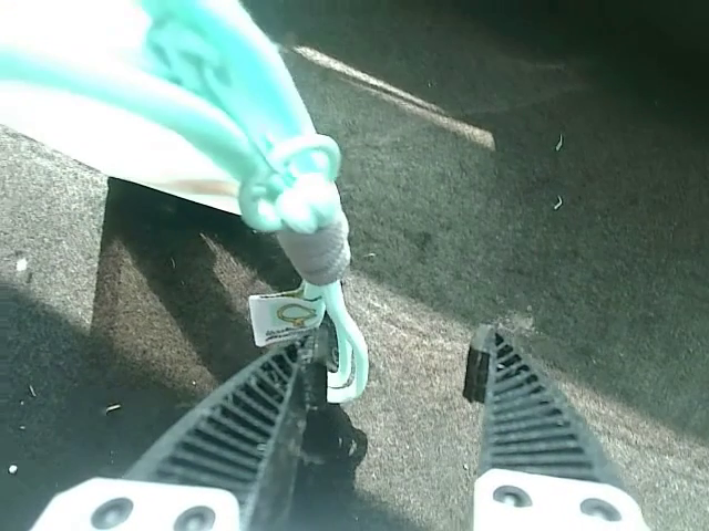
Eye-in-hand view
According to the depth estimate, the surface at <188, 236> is 26.1cm from the camera.
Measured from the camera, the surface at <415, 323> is 25.4cm away.
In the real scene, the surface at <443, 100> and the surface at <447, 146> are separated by 3.1cm, point to point.
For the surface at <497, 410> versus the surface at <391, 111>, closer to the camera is the surface at <497, 410>.
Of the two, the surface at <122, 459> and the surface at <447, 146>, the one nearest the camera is the surface at <122, 459>.
